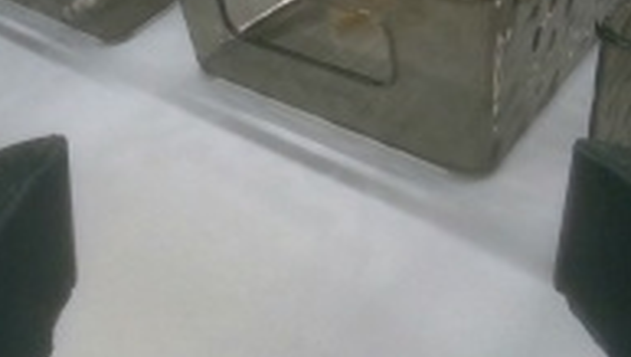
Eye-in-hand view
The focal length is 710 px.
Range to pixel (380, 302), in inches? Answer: 9.1 inches
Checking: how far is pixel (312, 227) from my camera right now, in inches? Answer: 10.1 inches
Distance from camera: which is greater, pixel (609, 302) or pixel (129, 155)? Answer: pixel (129, 155)
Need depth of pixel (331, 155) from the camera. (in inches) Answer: 11.1 inches
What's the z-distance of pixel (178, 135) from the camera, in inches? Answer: 12.0 inches
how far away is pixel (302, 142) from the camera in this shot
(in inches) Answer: 11.4 inches
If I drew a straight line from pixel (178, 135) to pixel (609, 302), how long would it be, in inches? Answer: 9.2 inches
